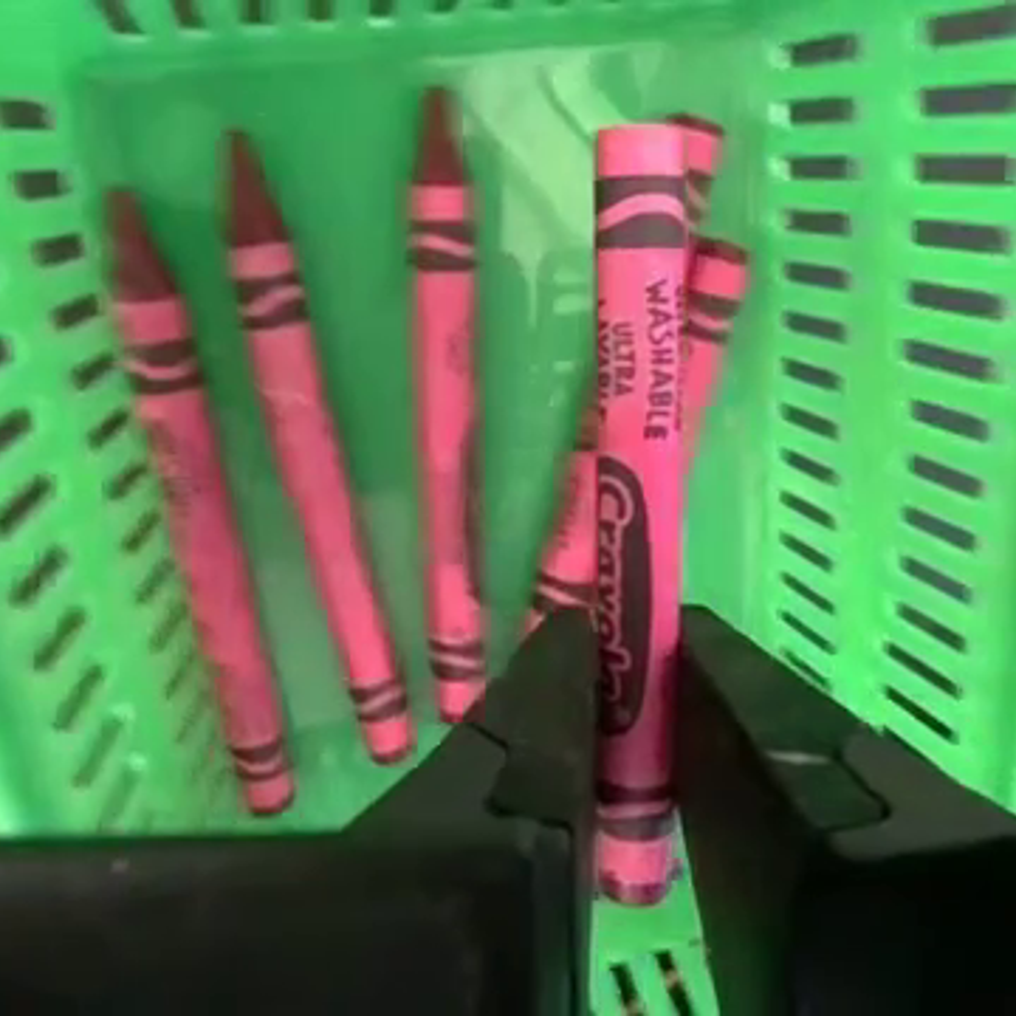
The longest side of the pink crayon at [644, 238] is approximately 8.0 cm.
